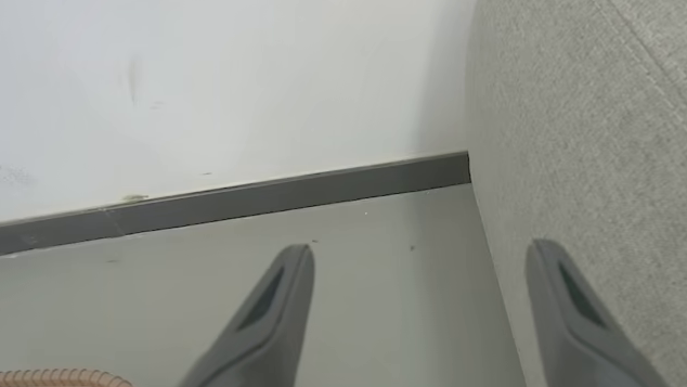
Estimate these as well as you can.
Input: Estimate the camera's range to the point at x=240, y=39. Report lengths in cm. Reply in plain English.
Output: The camera is separated from the point at x=240, y=39 by 45.2 cm.
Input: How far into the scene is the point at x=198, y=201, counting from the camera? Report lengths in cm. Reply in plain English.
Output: Relative to the camera, the point at x=198, y=201 sits at a depth of 59.2 cm.
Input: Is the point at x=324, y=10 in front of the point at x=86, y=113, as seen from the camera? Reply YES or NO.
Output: YES
